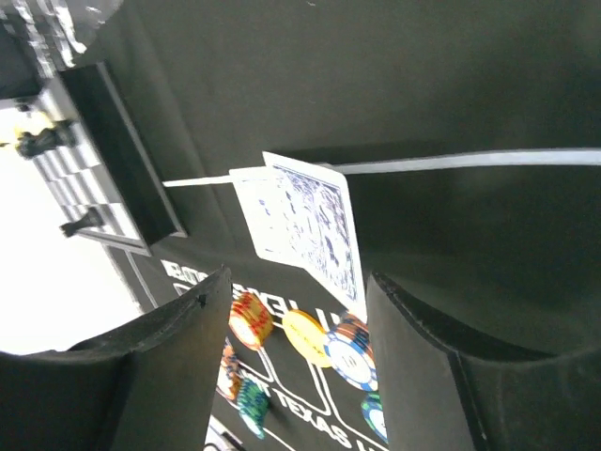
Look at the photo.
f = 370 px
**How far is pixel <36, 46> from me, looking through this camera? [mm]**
388 mm

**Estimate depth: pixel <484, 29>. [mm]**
103 mm

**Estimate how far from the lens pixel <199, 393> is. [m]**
0.101 m

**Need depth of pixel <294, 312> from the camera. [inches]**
10.2 in

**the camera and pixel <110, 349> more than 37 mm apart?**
yep

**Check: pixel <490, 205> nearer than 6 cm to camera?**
nope

